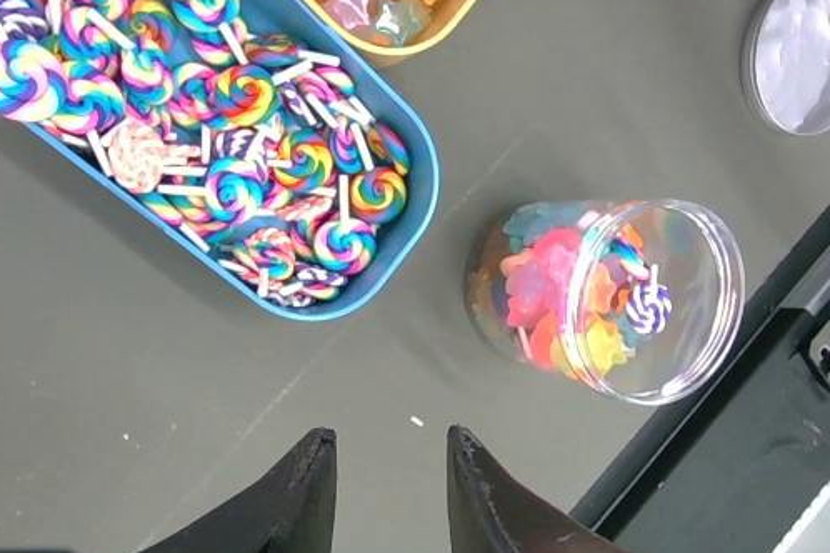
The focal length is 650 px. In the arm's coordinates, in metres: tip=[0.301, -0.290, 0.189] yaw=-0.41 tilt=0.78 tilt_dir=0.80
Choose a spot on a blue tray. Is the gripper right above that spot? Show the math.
Blue tray: pixel (274, 9)
Going straight down, the gripper lands at: (273, 348)
Gap right in the image ≈ -0.001 m
Gap up in the image ≈ 0.141 m
Image right, in the arm's axes = (cos(yaw), sin(yaw)) = (cos(-0.41), sin(-0.41)) = (0.917, -0.399)
Image up, in the arm's axes = (-sin(yaw), cos(yaw)) = (0.399, 0.917)
Move = gap right × image right + gap up × image up = -0.001 × (0.917, -0.399) + 0.141 × (0.399, 0.917) = (0.055, 0.130) m
New position = tip + move = (0.301, -0.290) + (0.055, 0.130) = (0.356, -0.160) m
Distance to move = √(0.055² + 0.130²) = 0.141 m
Lined up (within 0.02 m)? 0.141 ≥ 0.02, so no
